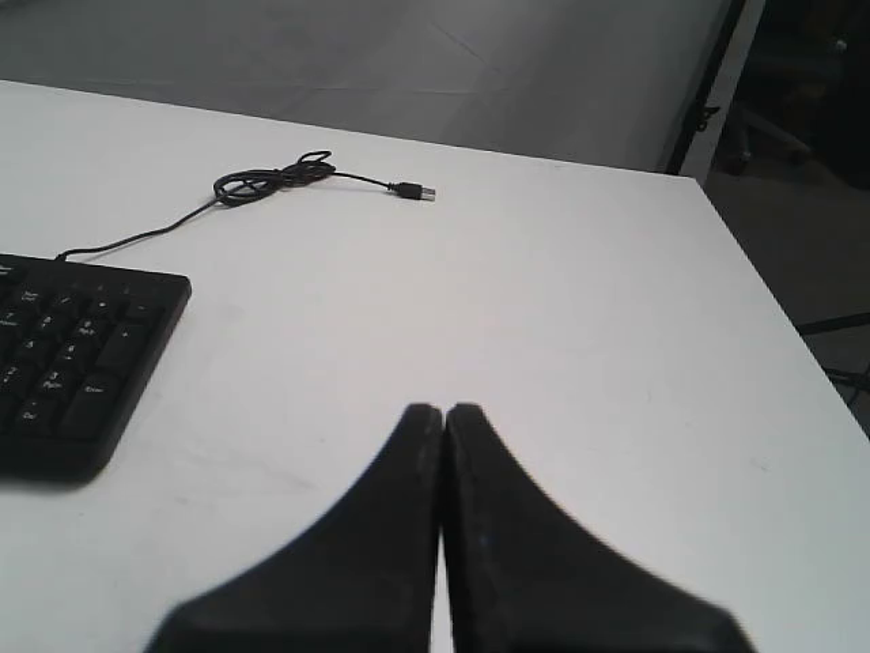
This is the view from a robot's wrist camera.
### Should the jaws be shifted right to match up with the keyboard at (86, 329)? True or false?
false

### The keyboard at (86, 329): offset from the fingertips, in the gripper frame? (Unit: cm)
17.3 cm left; 5.9 cm down; 21.1 cm forward

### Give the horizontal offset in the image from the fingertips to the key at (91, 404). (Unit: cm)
15.3 cm left

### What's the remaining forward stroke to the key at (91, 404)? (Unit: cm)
16.8 cm

